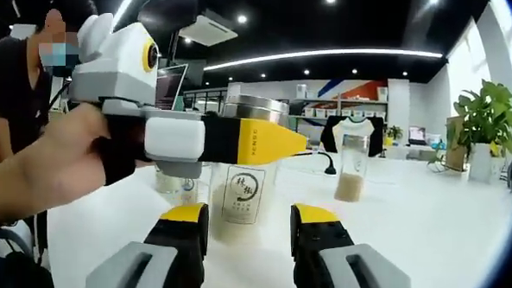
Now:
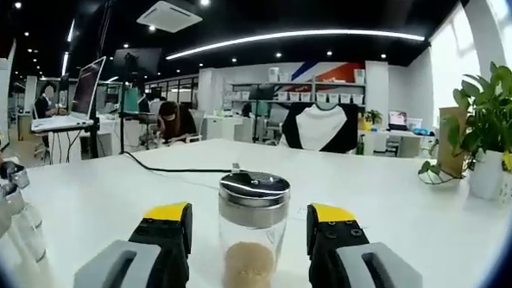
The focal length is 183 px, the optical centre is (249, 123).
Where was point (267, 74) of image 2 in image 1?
[295, 91]
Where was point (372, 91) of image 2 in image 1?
[394, 108]
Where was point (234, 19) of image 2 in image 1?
[266, 36]
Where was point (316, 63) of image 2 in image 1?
[341, 81]
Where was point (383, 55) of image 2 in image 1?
[405, 73]
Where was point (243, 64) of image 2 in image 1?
[271, 80]
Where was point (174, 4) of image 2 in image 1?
[213, 20]
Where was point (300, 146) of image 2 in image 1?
[335, 151]
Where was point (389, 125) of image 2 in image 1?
[409, 141]
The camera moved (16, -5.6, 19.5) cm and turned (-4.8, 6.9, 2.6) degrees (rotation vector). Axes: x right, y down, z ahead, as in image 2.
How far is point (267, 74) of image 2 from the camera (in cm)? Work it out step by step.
Match in image 1: (295, 91)
Lens distortion: small
Corrected for the turn = (295, 91) rotated by (4.8, -6.9, -2.6) degrees = (271, 74)
Disparity in x = 271 − 267 = 4 px, too small to triangulate
Depth ≈ 518.5 cm
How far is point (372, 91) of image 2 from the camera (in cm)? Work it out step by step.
Match in image 1: (394, 108)
Lens distortion: too large to triangulate
Depth ≈ 387.7 cm
